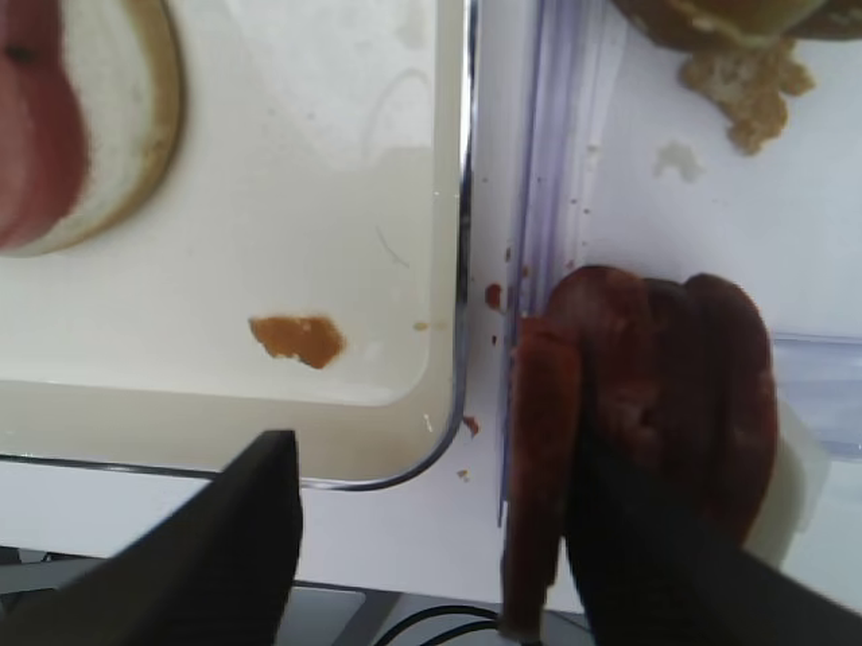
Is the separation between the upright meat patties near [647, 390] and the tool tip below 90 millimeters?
yes
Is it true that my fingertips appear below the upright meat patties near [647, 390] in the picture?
yes
